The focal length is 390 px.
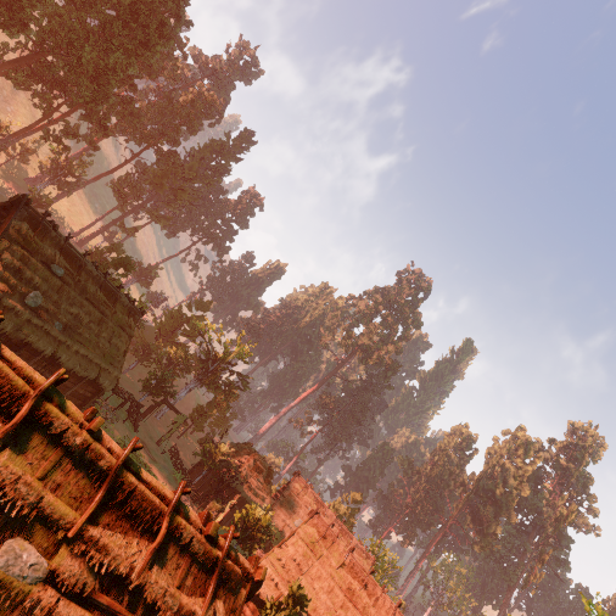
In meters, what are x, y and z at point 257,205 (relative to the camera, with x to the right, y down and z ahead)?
(-9.58, -20.54, 76.00)

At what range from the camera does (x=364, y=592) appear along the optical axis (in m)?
25.4

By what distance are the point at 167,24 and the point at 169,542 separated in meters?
46.8

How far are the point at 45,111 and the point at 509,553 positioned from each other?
10016 cm

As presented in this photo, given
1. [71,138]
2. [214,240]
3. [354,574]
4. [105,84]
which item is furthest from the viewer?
[214,240]

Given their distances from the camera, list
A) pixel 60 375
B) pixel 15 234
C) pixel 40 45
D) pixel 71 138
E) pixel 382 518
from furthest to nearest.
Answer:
pixel 382 518
pixel 71 138
pixel 40 45
pixel 15 234
pixel 60 375

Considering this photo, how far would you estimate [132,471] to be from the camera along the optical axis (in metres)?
9.68

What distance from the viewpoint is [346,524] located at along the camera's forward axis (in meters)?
58.7

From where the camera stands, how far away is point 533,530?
74.9m

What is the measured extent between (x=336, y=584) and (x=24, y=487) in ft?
75.5

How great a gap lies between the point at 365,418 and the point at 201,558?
242ft

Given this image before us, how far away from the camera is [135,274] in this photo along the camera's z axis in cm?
6400

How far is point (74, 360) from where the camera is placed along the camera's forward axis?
2582cm

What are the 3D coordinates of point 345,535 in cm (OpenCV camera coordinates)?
(444, 2508, 4567)

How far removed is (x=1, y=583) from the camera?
23.9 ft

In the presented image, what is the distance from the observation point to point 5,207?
22.4 metres

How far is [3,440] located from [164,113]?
62171mm

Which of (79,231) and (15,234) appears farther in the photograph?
(79,231)

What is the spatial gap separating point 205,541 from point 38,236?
20525 millimetres

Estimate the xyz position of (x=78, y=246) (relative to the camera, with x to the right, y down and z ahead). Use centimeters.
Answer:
(-3401, -960, 6079)

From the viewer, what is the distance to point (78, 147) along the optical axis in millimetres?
80104

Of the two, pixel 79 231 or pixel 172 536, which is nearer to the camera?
pixel 172 536
